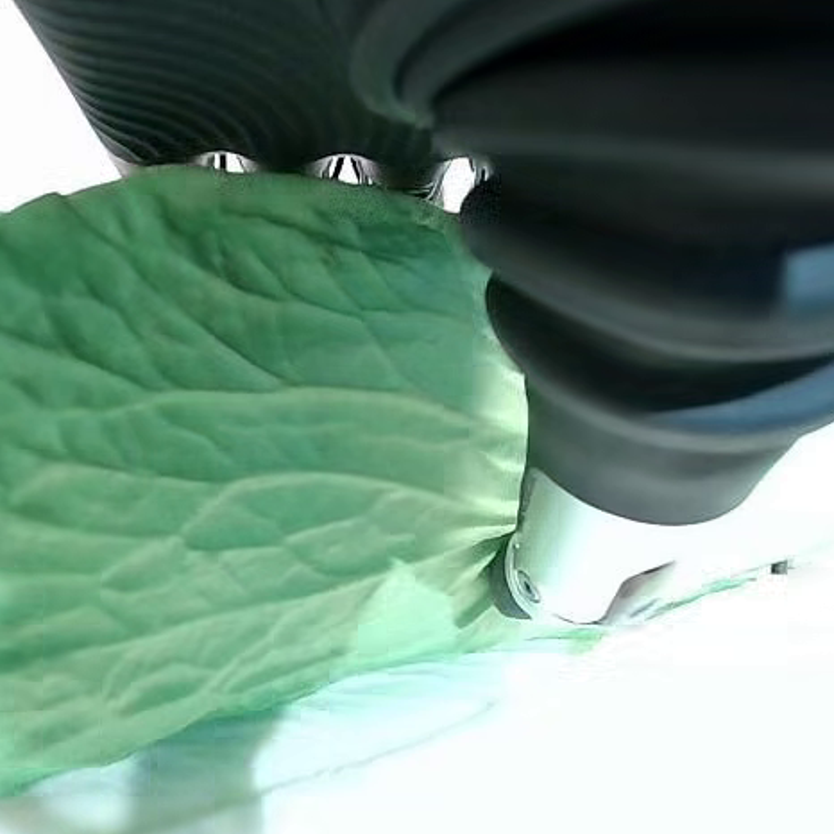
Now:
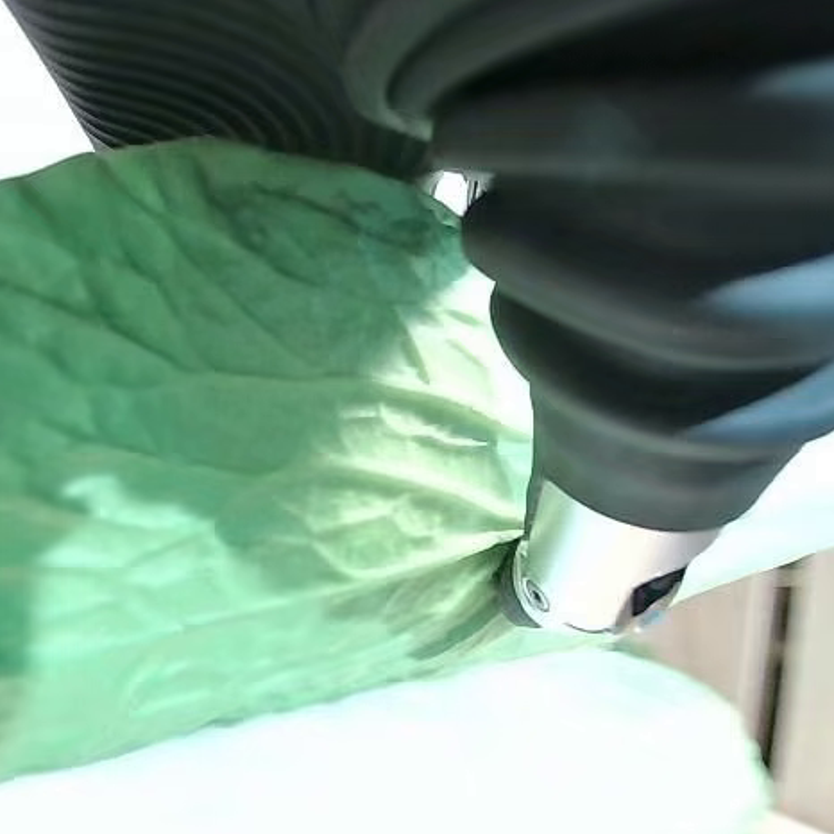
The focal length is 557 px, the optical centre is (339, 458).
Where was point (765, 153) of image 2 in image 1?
on the gripper
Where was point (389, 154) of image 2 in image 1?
on the gripper
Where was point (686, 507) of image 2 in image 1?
on the gripper
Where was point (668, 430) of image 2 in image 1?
on the gripper
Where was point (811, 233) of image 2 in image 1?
on the gripper
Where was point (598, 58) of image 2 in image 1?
on the gripper
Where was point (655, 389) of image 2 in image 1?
on the gripper
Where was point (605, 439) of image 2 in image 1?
on the gripper
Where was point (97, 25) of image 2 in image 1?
on the gripper
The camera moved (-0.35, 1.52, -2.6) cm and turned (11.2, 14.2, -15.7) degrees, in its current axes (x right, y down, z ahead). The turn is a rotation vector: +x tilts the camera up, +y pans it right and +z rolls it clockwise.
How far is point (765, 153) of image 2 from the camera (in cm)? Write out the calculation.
In image 1: it moves with the camera, so can't triangulate
Depth by eye ≈ 3.8 cm
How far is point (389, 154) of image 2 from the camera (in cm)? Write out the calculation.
In image 1: it moves with the camera, so can't triangulate
Depth by eye ≈ 7.9 cm
